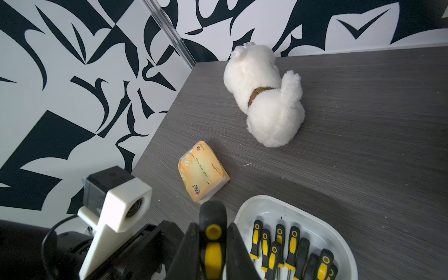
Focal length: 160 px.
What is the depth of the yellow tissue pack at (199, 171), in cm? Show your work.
Actual size ≈ 10.7 cm
Opposite edges: (183, 183), (218, 160)
Apparent size = √((218 − 183)² + (183 − 160)²) = 42 px
Distance = focal length × actual size / apparent size = 160 × 10.7 / 42 = 40.8 cm
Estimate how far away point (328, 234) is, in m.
0.230
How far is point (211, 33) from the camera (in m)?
0.568
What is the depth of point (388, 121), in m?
0.283
